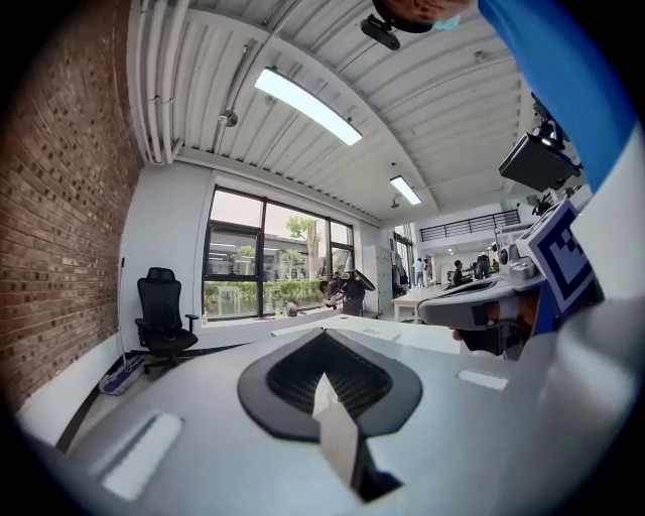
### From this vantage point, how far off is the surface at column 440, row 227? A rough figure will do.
It's 4.3 meters away.

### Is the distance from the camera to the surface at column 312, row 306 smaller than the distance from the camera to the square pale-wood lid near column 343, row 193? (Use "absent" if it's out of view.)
absent

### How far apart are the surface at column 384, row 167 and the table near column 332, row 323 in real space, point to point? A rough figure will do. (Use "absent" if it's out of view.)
I'd say 2.6 meters.

